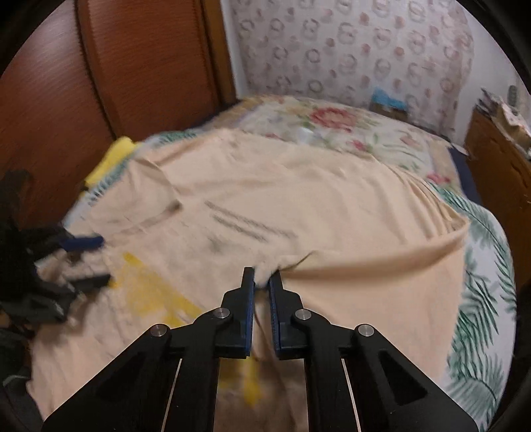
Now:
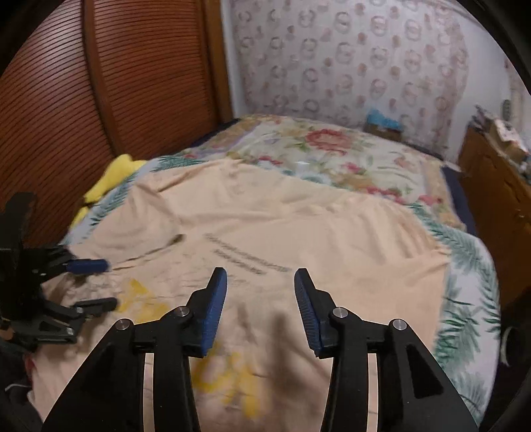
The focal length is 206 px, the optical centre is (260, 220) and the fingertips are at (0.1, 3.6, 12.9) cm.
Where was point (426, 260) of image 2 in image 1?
[442, 229]
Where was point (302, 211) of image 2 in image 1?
[307, 175]
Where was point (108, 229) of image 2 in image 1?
[105, 204]
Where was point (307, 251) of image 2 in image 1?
[314, 214]
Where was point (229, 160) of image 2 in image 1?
[231, 131]
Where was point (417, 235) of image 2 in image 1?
[430, 202]
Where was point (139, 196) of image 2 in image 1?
[136, 170]
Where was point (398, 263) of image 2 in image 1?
[413, 230]
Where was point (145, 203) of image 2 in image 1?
[143, 176]
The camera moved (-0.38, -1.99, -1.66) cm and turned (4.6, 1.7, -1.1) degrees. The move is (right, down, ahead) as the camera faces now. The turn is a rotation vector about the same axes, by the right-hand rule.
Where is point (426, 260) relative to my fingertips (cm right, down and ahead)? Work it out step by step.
Same point in image 1: (442, 229)
Lens distortion: too large to triangulate
Depth by eye ~ 16.4 cm
Right of the camera ~ 18.0 cm
Down from the camera ~ 4.3 cm
Offset = (right, down, depth) - fingertips = (18.0, 4.3, 16.4) - (0.1, 3.6, 12.9) = (17.9, 0.7, 3.5) cm
Between the fingers? no
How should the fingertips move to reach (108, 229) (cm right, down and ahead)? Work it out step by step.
Same point in image 1: (105, 204)
Lens distortion: too large to triangulate
Depth by eye ~ 24.5 cm
Right of the camera ~ -22.6 cm
Down from the camera ~ 1.2 cm
Offset = (right, down, depth) - fingertips = (-22.6, 1.2, 24.5) - (0.1, 3.6, 12.9) = (-22.7, -2.4, 11.6) cm
Between the fingers? no
